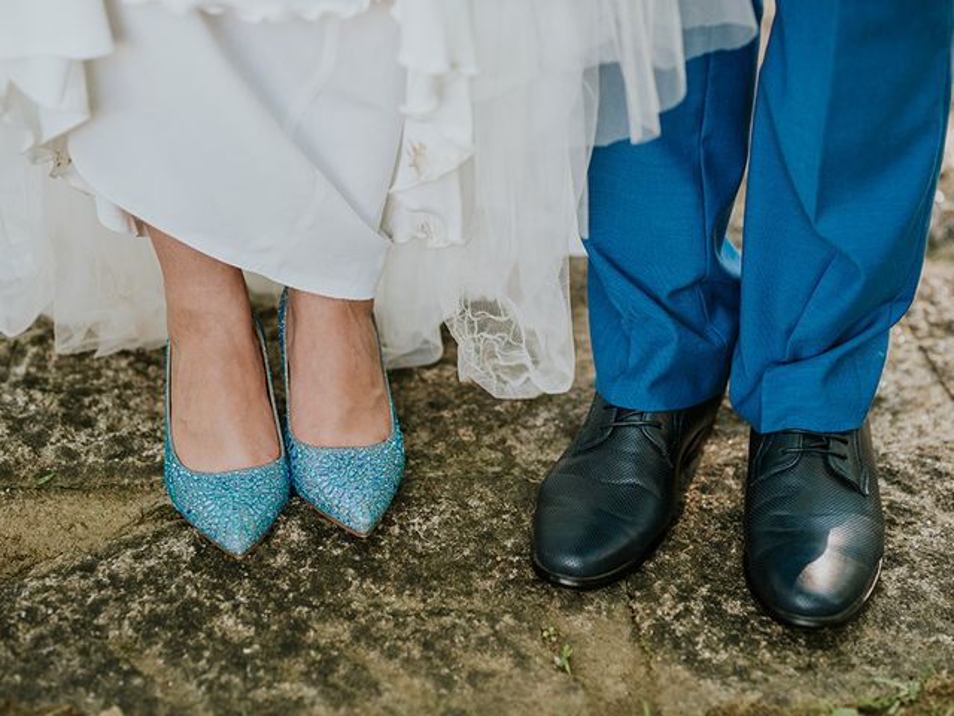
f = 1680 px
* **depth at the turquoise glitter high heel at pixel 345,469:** 1.40 m
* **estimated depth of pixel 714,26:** 1.25 m
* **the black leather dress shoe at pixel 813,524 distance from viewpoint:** 1.34 m
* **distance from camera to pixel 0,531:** 1.42 m
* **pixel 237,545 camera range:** 1.36 m
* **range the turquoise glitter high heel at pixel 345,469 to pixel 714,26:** 0.47 m
